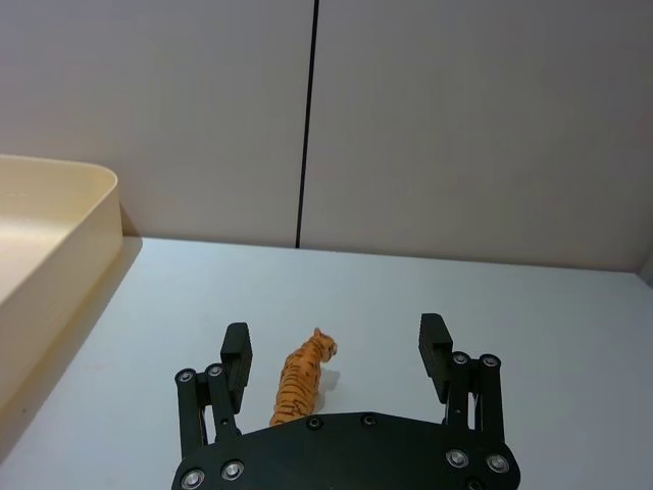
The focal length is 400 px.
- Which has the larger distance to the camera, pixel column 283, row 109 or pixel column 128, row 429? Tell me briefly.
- That would be pixel column 283, row 109.
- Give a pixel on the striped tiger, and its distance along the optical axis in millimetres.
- column 302, row 380, 246 mm
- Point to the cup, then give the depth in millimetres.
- I don't see any cup in this image.
